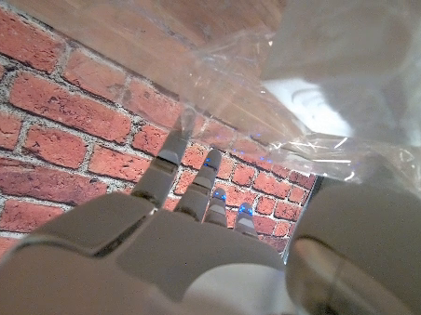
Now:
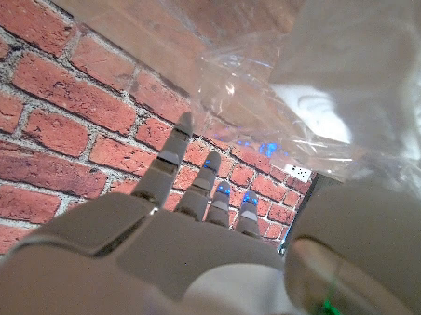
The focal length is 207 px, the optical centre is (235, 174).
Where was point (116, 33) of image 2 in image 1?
[102, 45]
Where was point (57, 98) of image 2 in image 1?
[52, 113]
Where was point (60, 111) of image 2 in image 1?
[56, 126]
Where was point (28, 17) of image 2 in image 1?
[19, 38]
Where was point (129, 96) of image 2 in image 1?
[123, 105]
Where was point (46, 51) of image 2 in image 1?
[38, 69]
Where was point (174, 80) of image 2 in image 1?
[166, 85]
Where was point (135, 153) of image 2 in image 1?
[133, 161]
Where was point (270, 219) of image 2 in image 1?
[277, 217]
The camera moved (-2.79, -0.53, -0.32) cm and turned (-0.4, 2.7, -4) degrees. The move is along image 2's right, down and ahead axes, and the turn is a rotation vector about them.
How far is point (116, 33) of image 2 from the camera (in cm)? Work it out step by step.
In image 1: (102, 45)
Lens distortion: small, but non-square pixels can throw off triangulation
Depth ~ 31.6 cm
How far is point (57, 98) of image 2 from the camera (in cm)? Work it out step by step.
In image 1: (52, 113)
Lens distortion: small, but non-square pixels can throw off triangulation
Depth ~ 35.5 cm
